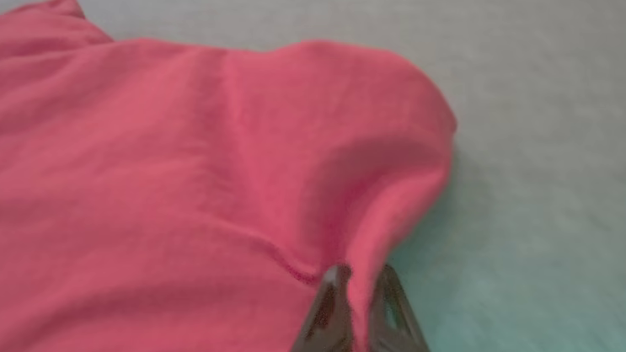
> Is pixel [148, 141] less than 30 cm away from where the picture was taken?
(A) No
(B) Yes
B
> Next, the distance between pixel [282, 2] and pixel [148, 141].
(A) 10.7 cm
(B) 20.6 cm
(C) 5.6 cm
A
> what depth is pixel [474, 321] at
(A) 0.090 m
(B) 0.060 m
A
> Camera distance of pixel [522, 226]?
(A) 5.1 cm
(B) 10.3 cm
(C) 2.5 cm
B
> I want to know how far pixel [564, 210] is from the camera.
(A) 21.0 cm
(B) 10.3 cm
B
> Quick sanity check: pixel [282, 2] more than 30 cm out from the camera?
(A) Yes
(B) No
B
